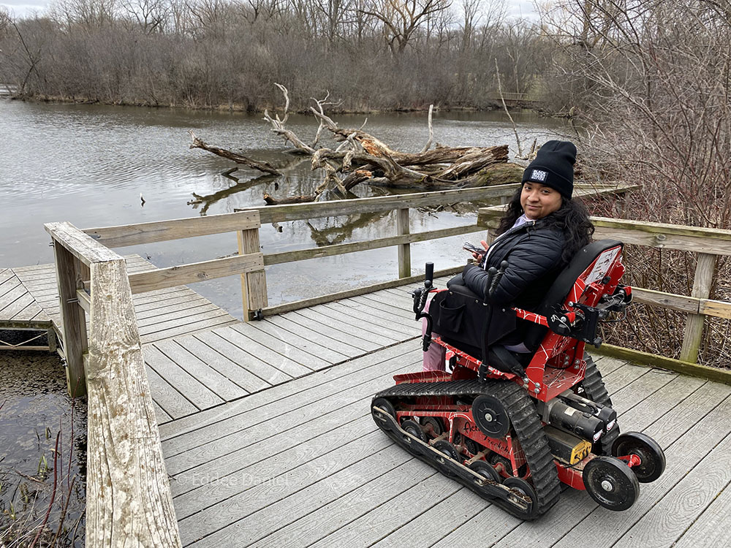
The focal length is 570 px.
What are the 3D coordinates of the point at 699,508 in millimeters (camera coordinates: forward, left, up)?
(2369, -1391, -977)

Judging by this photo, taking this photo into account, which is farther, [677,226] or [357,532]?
[677,226]

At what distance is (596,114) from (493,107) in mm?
32508

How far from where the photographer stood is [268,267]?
8492mm

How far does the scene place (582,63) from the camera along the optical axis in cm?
693

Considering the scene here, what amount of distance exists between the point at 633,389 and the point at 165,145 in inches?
800

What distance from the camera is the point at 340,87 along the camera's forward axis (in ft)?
111

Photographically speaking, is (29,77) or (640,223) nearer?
(640,223)

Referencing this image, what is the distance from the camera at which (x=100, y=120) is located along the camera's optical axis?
2670 centimetres

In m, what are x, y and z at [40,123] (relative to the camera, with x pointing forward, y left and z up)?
(25.16, 14.35, 6.67)

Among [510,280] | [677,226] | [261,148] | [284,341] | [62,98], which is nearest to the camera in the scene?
[510,280]

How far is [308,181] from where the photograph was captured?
16.3 m

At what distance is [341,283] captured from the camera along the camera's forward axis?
7.75 m

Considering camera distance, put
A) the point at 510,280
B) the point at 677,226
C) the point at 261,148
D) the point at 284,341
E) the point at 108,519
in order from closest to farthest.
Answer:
the point at 108,519 → the point at 510,280 → the point at 677,226 → the point at 284,341 → the point at 261,148

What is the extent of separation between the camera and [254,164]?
1650cm

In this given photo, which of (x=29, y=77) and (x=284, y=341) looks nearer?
(x=284, y=341)

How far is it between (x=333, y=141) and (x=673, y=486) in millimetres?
21357

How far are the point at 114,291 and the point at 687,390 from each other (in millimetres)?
3193

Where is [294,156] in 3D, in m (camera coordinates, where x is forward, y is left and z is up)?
(20.06, 2.48, 4.13)

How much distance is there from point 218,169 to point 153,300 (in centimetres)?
1291

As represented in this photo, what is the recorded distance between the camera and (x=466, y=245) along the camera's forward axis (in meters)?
2.55

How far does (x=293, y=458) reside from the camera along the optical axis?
9.12ft

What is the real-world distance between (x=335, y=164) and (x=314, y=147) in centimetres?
112
